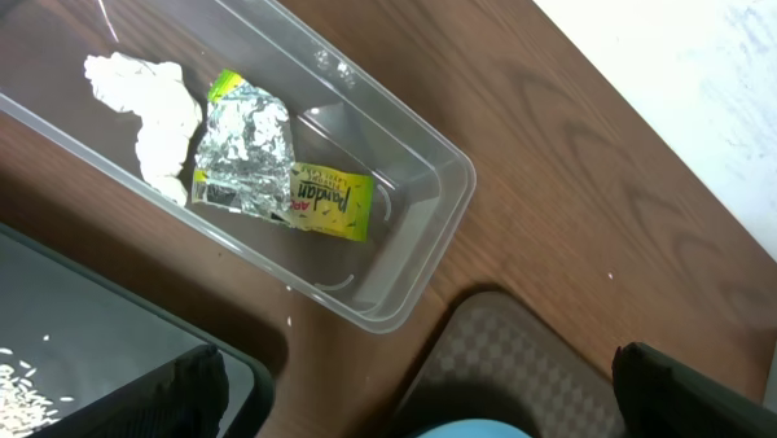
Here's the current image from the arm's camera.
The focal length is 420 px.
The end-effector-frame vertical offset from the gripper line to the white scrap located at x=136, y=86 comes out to 0.03 m up.
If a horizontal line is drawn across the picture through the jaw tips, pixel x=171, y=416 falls below it.
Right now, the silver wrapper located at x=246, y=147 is 0.24 m from the gripper tips.
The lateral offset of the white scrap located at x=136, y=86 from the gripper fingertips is 0.18 m left.
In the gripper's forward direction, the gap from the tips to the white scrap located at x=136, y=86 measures 0.20 m.
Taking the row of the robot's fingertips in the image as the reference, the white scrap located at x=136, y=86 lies above it.
